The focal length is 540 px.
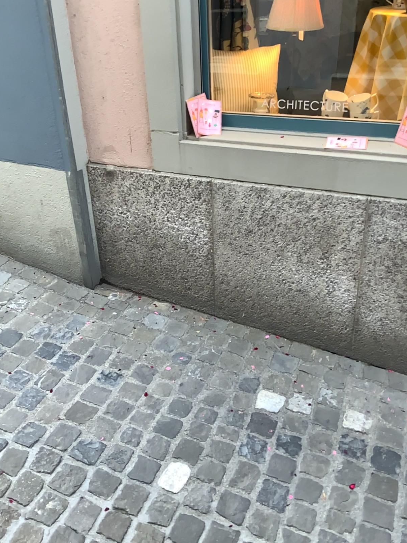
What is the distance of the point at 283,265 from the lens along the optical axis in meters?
2.22

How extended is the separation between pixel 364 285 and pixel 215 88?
1020mm

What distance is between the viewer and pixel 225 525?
5.38ft

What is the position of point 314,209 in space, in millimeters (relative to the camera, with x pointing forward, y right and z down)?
(2053, 426, -237)

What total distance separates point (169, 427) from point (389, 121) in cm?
139

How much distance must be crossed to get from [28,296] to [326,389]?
55.7 inches

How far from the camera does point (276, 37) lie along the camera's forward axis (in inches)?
91.3

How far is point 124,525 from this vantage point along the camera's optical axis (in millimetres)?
1628

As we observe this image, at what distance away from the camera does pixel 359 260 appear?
2072 mm

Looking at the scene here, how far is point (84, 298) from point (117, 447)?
0.89 meters

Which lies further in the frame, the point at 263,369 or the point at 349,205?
the point at 263,369

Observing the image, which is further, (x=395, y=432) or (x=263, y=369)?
(x=263, y=369)

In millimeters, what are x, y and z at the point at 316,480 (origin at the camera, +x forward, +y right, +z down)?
(1784, 369, 680)

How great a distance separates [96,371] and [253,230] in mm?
854

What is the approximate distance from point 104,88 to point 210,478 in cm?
155

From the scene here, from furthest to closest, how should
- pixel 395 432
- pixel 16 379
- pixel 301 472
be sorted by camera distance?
1. pixel 16 379
2. pixel 395 432
3. pixel 301 472

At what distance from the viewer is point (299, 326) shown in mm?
2327

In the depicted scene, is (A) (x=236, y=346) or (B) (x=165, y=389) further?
(A) (x=236, y=346)

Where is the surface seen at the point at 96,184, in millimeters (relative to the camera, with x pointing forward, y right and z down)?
(2433, -487, -397)

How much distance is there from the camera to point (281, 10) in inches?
78.8

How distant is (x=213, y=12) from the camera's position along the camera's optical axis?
7.26 feet

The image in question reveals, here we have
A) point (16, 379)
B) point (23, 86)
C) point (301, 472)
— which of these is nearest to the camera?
point (301, 472)

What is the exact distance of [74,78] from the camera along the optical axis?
219 centimetres
